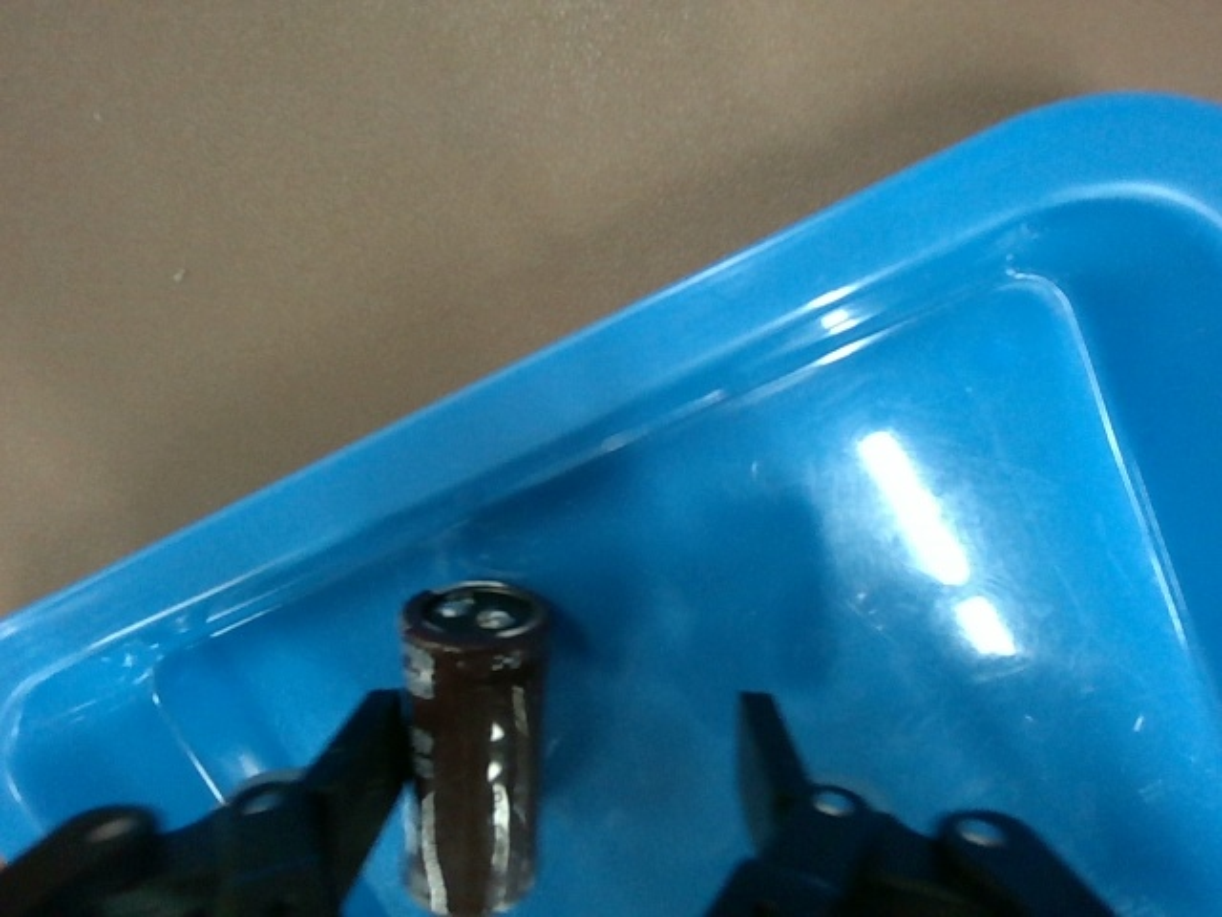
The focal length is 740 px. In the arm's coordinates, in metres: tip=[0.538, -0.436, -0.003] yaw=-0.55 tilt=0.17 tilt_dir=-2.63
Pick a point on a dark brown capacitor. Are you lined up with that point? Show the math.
Dark brown capacitor: pixel (472, 747)
Spot straight below the gripper: (573, 736)
Error right in the picture ≈ -0.013 m
Error up in the picture ≈ 0.018 m
Picture right, in the arm's axes = (cos(yaw), sin(yaw)) = (cos(-0.55), sin(-0.55)) = (0.853, -0.523)
Picture up, in the arm's axes = (-sin(yaw), cos(yaw)) = (0.523, 0.853)
Move = error right * picture right + error up * picture up = -0.013 * (0.853, -0.523) + 0.018 * (0.523, 0.853) = (-0.002, 0.022) m
Goal = tip + move = (0.538, -0.436) + (-0.002, 0.022) = (0.536, -0.414) m
Length of the move = sqrt((-0.002)^2 + 0.022^2) = 0.022 m
Lined up (within 0.02 m)? 0.022 >= 0.02, so no
